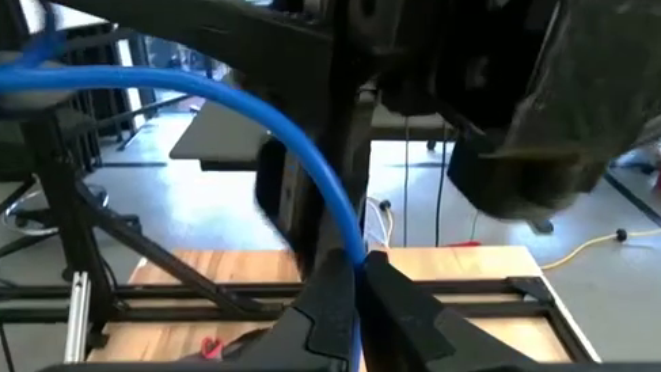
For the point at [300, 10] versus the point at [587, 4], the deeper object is the point at [300, 10].
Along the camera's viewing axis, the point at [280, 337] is 2.5 inches out.
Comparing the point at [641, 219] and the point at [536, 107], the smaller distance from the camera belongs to the point at [536, 107].
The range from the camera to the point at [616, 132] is 4.0 inches.
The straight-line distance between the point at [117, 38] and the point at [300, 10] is 116.8 inches.
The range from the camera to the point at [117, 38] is 104.5 inches.
